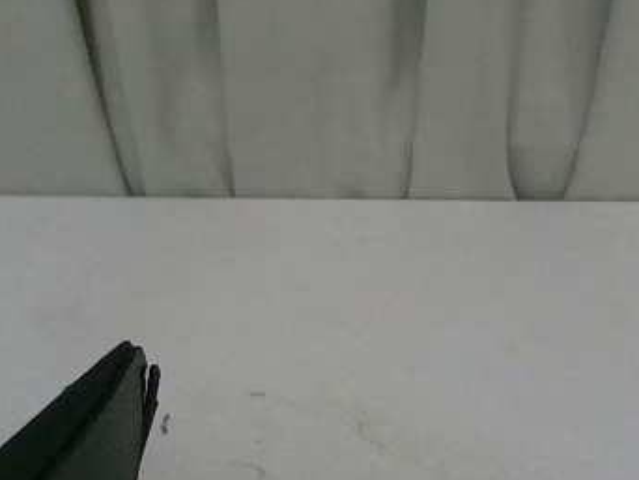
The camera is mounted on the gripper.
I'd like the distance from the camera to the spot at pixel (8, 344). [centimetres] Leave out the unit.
49.5
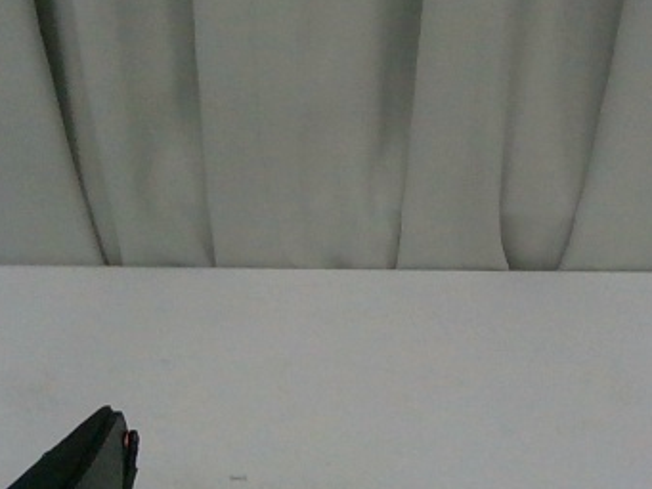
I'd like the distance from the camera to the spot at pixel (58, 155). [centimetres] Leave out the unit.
55.8
